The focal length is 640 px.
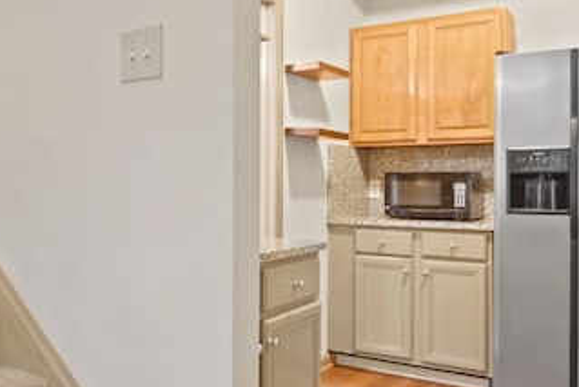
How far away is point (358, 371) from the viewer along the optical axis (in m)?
4.16

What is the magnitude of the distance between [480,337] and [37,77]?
9.71ft

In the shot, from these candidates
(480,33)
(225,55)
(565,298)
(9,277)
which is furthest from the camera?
(480,33)

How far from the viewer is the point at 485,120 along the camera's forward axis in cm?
407

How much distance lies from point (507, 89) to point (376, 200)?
4.63 ft

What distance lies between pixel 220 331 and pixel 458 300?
2.70m

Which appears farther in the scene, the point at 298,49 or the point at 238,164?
the point at 298,49

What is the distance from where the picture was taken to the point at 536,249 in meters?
3.53

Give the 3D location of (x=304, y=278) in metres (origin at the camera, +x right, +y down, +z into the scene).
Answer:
(0.04, 0.30, 2.29)

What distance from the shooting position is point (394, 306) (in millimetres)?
4026

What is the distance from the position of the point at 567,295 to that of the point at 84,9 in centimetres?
282

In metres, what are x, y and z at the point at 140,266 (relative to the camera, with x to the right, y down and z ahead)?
(-0.36, 0.18, 1.51)

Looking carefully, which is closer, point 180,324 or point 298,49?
point 180,324

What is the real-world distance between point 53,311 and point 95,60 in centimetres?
69

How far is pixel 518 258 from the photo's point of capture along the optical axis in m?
3.57

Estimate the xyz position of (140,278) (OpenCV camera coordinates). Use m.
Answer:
(-0.36, 0.21, 1.51)

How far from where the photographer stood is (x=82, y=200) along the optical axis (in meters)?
1.61

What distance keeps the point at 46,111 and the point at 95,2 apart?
0.33 m

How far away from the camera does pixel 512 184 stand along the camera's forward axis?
3576mm

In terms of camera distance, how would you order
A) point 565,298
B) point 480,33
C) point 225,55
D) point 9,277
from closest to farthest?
1. point 225,55
2. point 9,277
3. point 565,298
4. point 480,33

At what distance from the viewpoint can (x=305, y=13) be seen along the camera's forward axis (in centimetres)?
404

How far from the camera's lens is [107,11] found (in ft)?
5.08

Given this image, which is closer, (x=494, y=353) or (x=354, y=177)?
(x=494, y=353)
